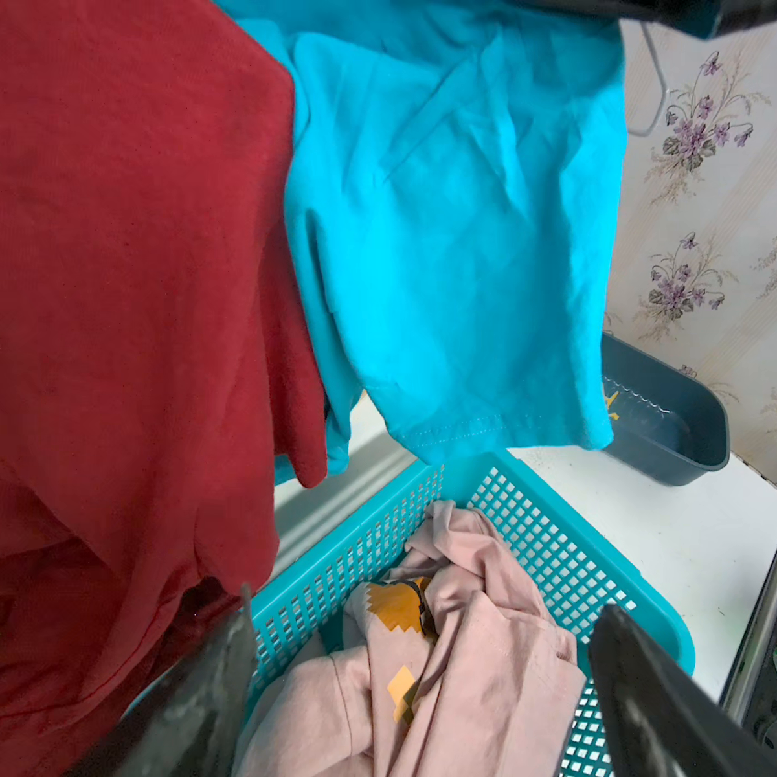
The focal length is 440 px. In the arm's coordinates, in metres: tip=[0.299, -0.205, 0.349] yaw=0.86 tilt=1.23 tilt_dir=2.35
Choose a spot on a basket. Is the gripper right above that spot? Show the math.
Basket: at (581, 573)
Where the gripper would land: (341, 756)
Error right in the picture ≈ 0.205 m
Error up in the picture ≈ 0.127 m
Picture right, in the arm's axes = (cos(yaw), sin(yaw)) = (cos(0.86), sin(0.86)) = (0.652, 0.758)
Picture up, in the arm's axes = (-sin(yaw), cos(yaw)) = (-0.758, 0.652)
Move = error right · picture right + error up · picture up = 0.205 · (0.652, 0.758) + 0.127 · (-0.758, 0.652) = (0.037, 0.238) m
Goal = tip + move = (0.299, -0.205) + (0.037, 0.238) = (0.336, 0.033) m
Distance to move = √(0.037² + 0.238²) = 0.241 m
Lined up (within 0.02 m)? 0.241 ≥ 0.02, so no
